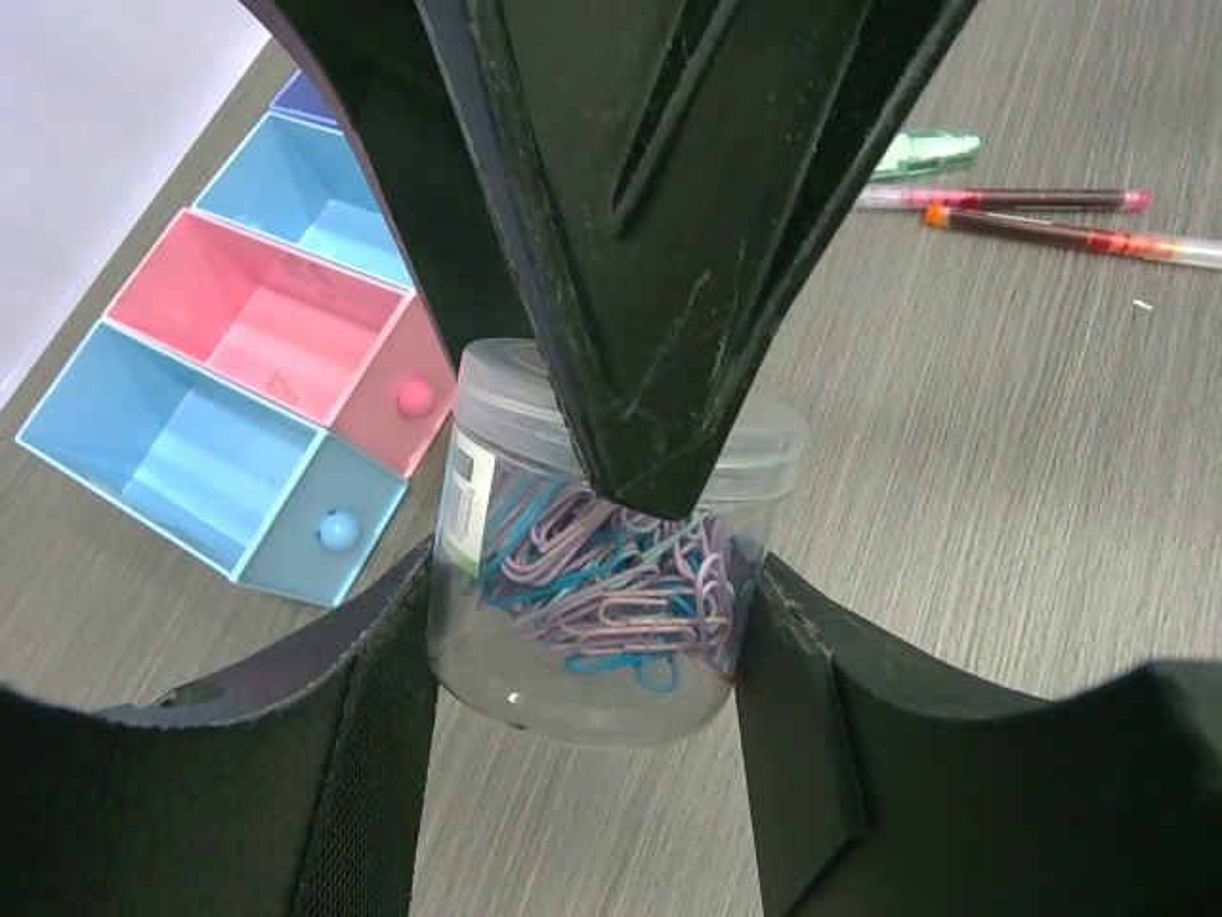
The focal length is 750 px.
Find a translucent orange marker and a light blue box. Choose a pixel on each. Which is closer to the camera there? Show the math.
Translucent orange marker: pixel (1173, 249), depth ≈ 35.2 cm
Light blue box: pixel (249, 486), depth ≈ 41.1 cm
Compare the depths: 35.2 < 41.1
Answer: translucent orange marker
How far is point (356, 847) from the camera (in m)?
0.085
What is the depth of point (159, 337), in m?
0.416
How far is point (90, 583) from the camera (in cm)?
41.1
